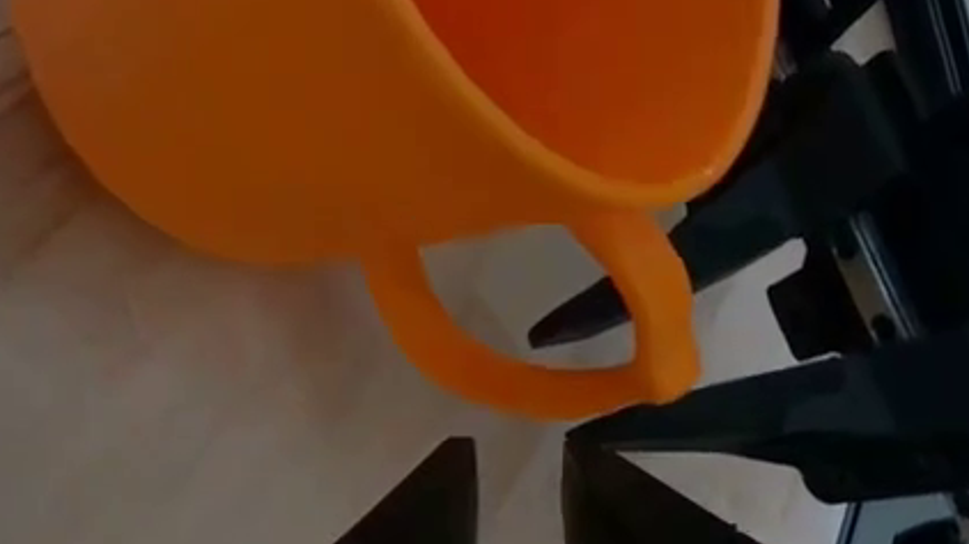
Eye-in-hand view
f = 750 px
> Would the orange mug seen at (357, 95) need a longer hook than the handle seen at (531, 389) to pull it in to the camera?
No
> From the camera's view, does putting your hand on the right side of the handle seen at (531, 389) and pushing move the handle seen at (531, 389) toward the orange mug seen at (357, 95)?
Yes
> From the camera's view, would pushing the orange mug seen at (357, 95) on its left side make it slide toward the handle seen at (531, 389)?
Yes
> If an ultrasonic sensor beside the lens pinged both, which echo would return first: the orange mug seen at (357, 95) or the handle seen at (531, 389)?
The orange mug
